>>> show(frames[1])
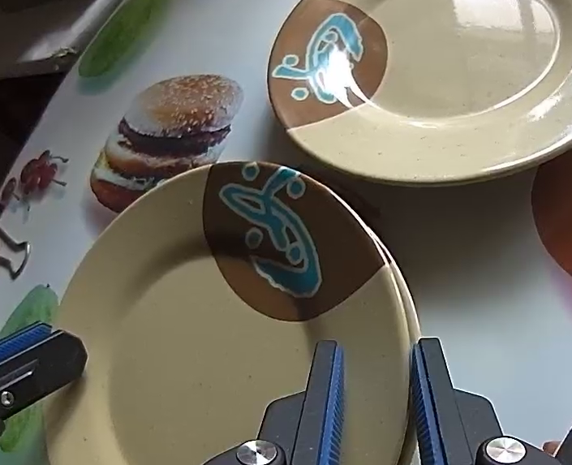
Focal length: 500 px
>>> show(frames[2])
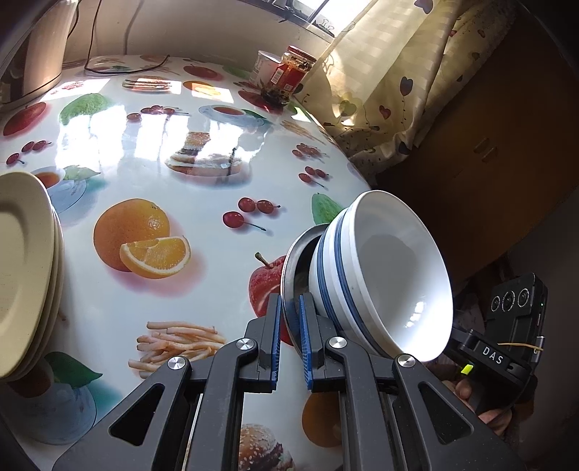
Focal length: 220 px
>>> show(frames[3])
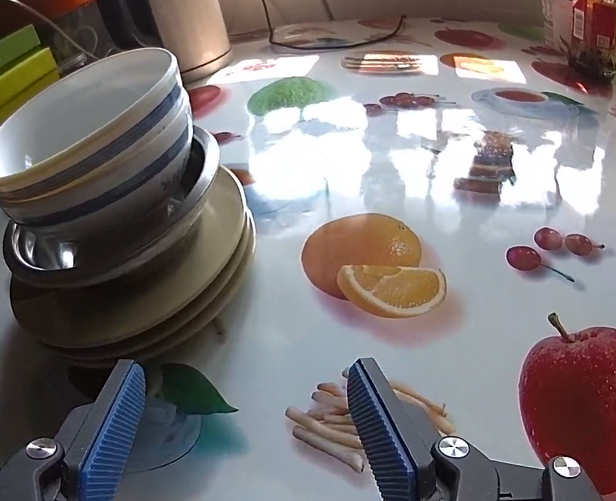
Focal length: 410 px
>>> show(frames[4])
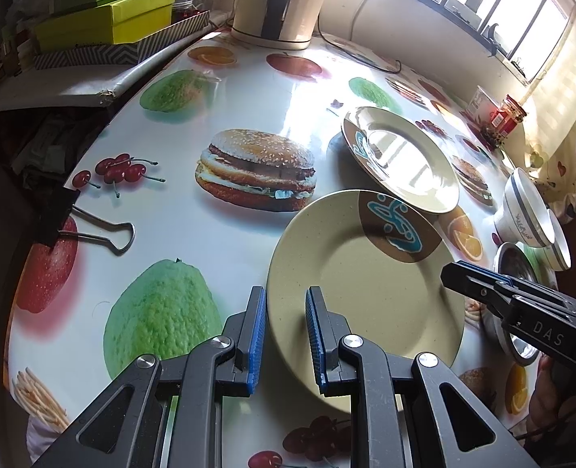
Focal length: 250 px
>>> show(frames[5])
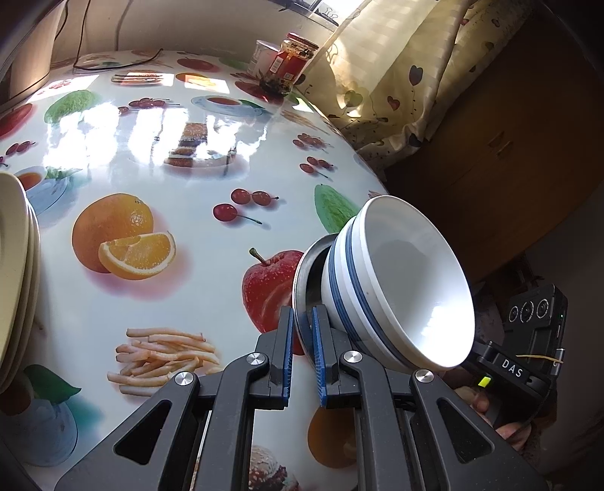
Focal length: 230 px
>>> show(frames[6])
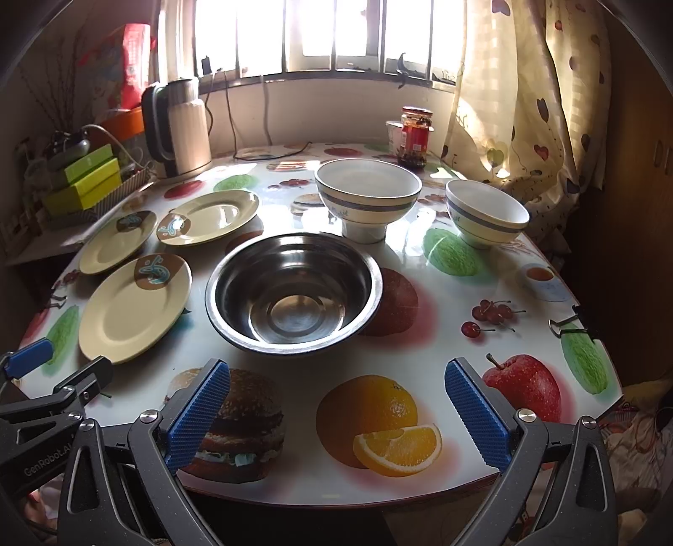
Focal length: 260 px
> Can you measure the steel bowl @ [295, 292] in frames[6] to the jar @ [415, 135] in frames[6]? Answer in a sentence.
The vector from the steel bowl @ [295, 292] in frames[6] to the jar @ [415, 135] in frames[6] has a length of 43.7 cm.
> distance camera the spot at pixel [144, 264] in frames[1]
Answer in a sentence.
The range from the camera to the spot at pixel [144, 264] in frames[1] is 18.2 cm.
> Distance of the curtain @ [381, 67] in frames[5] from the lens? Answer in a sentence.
The distance from the camera to the curtain @ [381, 67] in frames[5] is 42.2 cm.
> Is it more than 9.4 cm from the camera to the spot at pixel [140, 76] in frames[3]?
yes
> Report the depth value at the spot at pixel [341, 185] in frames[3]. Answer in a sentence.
The spot at pixel [341, 185] in frames[3] appears at a camera distance of 26.8 cm.
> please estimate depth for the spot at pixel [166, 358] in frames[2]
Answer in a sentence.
The distance from the camera to the spot at pixel [166, 358] in frames[2] is 11.1 cm.
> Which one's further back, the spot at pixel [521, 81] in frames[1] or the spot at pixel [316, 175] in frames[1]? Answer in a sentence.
Of the spot at pixel [521, 81] in frames[1] and the spot at pixel [316, 175] in frames[1], the more remote from the camera is the spot at pixel [316, 175] in frames[1].
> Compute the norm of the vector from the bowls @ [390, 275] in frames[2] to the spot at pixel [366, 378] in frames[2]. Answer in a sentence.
The Euclidean distance from the bowls @ [390, 275] in frames[2] to the spot at pixel [366, 378] in frames[2] measures 11.6 cm.
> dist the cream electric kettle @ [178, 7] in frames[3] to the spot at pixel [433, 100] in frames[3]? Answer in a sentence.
Measured point to point, the cream electric kettle @ [178, 7] in frames[3] and the spot at pixel [433, 100] in frames[3] are 30.7 cm apart.
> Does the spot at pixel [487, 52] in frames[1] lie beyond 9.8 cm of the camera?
yes
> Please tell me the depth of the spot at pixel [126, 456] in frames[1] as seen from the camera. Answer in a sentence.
The spot at pixel [126, 456] in frames[1] lies at roughly 15.8 cm from the camera.
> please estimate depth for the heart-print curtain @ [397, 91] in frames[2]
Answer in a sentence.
The depth of the heart-print curtain @ [397, 91] in frames[2] is 50.5 cm.
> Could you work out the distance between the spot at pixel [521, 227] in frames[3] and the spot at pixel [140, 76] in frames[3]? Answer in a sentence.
The vector from the spot at pixel [521, 227] in frames[3] to the spot at pixel [140, 76] in frames[3] has a length of 22.9 cm.
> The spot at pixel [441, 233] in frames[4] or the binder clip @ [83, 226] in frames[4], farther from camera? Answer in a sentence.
In terms of distance to the camera, between the spot at pixel [441, 233] in frames[4] and the binder clip @ [83, 226] in frames[4] the larger belongs to the spot at pixel [441, 233] in frames[4].
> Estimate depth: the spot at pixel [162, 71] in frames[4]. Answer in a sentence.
From the lens, the spot at pixel [162, 71] in frames[4] is about 23.1 cm away.
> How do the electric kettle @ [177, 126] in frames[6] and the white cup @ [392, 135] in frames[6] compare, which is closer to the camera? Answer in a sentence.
Comparing the electric kettle @ [177, 126] in frames[6] and the white cup @ [392, 135] in frames[6], the smaller distance from the camera belongs to the electric kettle.
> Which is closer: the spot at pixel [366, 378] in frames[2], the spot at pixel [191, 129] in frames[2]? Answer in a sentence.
Comparing the spot at pixel [366, 378] in frames[2] with the spot at pixel [191, 129] in frames[2], the nearer to the camera is the spot at pixel [366, 378] in frames[2].
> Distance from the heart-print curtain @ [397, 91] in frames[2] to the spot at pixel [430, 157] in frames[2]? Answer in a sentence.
The real-world distance between the spot at pixel [430, 157] in frames[2] and the heart-print curtain @ [397, 91] in frames[2] is approximately 44.9 cm.
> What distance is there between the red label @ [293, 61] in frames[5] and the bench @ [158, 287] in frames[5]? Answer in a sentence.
The straight-line distance between the red label @ [293, 61] in frames[5] and the bench @ [158, 287] in frames[5] is 42.7 cm.
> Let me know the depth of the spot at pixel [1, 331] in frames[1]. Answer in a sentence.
Measured from the camera, the spot at pixel [1, 331] in frames[1] is 25.4 cm away.
